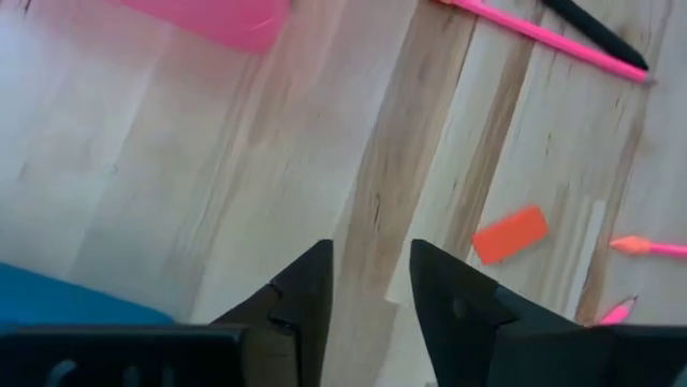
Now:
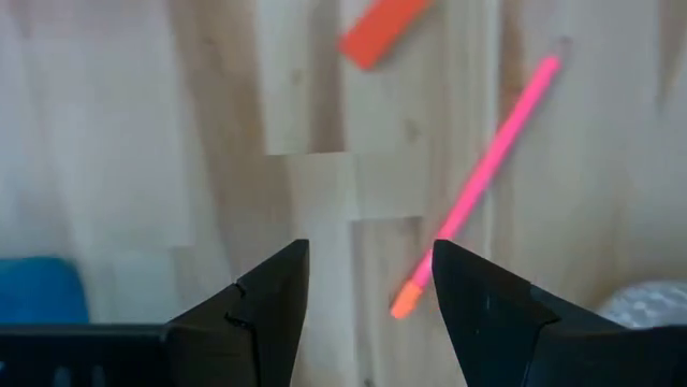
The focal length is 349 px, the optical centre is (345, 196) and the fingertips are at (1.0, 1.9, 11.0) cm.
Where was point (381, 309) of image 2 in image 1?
out of view
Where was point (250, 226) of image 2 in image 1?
[347, 350]
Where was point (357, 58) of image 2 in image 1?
[480, 252]
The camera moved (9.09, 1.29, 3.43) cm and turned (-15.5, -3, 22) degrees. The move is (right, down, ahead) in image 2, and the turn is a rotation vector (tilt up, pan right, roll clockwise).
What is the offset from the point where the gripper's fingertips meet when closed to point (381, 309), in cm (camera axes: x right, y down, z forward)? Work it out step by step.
In image 1: out of view, so can't triangulate
Estimated depth ~ 21.8 cm
Right of the camera = (x - centre x) * depth / focal length = (381 - 345) * 21.8 / 349 = 2.2 cm
Down from the camera = (y - centre y) * depth / focal length = (309 - 196) * 21.8 / 349 = 7.1 cm
Offset = (right, down, depth) - fingertips = (2.2, 7.1, 21.8) - (1.0, 1.9, 11.0) = (1.2, 5.2, 10.8) cm
Between the fingers? no
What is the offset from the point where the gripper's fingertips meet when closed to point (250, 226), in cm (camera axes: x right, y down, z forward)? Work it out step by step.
In image 1: (347, 350)
Lens distortion: small
With the camera's turn undone = (347, 350) rotated by (15.5, 3, -22) degrees = (401, 235)
Shift in x = 401 - 250 = 151 px
Pixels from centre = 401 - 345 = 56 px
Depth = (focal length * move right - pixels from centre * move ahead) / shift = (349 * 9.09 - 56 * 3.43) / 151 = (3172.41 - 192.08) / 151 = 2980.33 / 151 = 19.7 cm
Right of the camera = (x - centre x) * depth / focal length = (250 - 345) * 19.7 / 349 = -5.4 cm
Down from the camera = (y - centre y) * depth / focal length = (226 - 196) * 19.7 / 349 = 1.7 cm
Offset = (right, down, depth) - fingertips = (-5.4, 1.7, 19.7) - (1.0, 1.9, 11.0) = (-6.4, -0.2, 8.7) cm
Between the fingers? no
